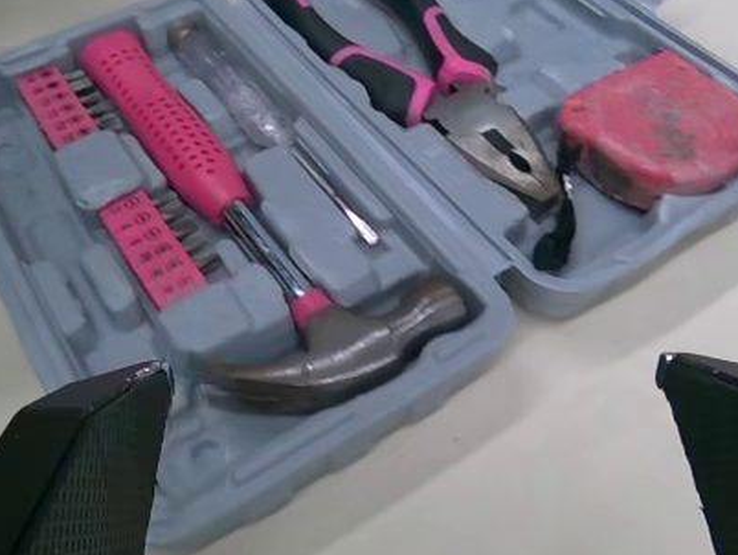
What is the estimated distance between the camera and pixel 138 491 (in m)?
0.09

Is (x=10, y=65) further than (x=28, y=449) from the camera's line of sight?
Yes

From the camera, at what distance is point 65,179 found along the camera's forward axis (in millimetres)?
239

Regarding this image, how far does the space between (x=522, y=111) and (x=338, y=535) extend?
15.9 centimetres

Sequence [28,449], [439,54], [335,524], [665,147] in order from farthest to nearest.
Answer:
[439,54] > [665,147] > [335,524] > [28,449]

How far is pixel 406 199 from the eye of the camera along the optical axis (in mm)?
229

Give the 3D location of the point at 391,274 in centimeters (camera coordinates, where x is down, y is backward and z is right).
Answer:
(-0.1, -22.4, 0.7)

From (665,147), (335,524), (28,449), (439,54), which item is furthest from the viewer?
(439,54)

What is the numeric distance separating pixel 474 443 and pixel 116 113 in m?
0.18

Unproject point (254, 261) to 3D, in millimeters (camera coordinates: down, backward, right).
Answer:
(-5, -227, -36)

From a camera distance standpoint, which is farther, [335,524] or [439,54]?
[439,54]

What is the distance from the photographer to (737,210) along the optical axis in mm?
259

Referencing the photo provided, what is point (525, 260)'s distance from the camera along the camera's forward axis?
0.22 metres

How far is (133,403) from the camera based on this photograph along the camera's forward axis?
84 millimetres

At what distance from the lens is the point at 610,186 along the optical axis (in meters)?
0.24

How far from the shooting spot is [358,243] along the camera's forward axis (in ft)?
0.76

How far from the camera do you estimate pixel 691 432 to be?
0.10m

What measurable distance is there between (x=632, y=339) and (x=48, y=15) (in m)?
0.29

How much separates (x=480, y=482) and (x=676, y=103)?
0.15 metres

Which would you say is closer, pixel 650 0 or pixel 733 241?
pixel 733 241

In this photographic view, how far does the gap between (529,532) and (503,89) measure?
0.16 metres

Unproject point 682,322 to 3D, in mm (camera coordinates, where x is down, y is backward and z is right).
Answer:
(15, -237, 102)

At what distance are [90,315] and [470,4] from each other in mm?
193
